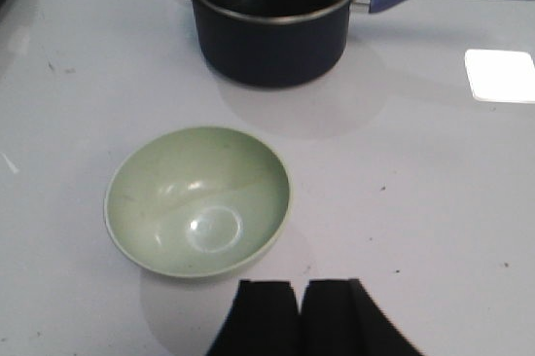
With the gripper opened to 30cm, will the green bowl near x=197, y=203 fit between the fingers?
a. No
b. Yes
b
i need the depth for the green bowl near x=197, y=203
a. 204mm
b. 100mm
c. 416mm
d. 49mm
c
